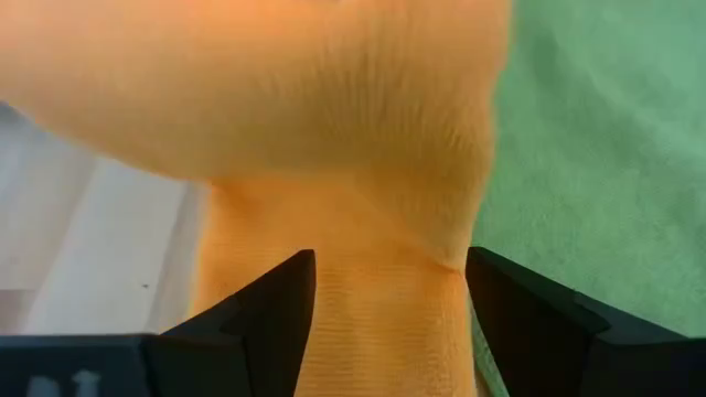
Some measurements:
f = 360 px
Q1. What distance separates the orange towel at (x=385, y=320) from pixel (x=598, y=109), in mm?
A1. About 143 mm

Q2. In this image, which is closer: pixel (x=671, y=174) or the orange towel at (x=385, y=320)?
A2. The orange towel at (x=385, y=320)

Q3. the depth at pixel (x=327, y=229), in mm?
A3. About 138 mm

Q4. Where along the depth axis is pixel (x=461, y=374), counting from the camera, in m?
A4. About 0.12 m

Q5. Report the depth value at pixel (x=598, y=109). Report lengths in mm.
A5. About 170 mm

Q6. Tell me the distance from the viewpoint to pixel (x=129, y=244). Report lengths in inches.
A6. About 6 in

